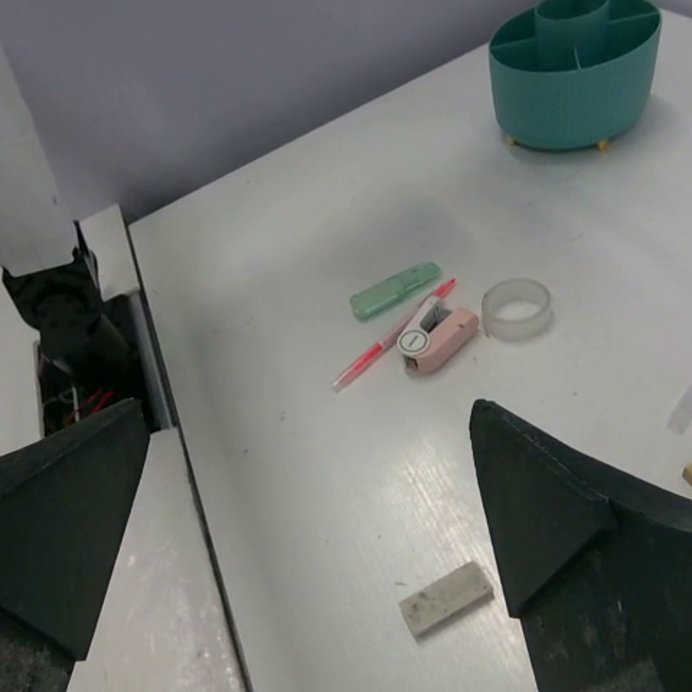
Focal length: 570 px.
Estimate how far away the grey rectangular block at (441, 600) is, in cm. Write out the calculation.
Real size ≈ 5.4 cm
Opposite edges: (406, 620), (485, 577)
Apparent size = √((485 − 406)² + (620 − 577)²) = 90 px
Distance = focal length × real size / apparent size = 570 × 5.4 / 90 = 34.2 cm
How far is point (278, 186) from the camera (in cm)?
67.5
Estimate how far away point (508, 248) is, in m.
0.50
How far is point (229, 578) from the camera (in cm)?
38.9
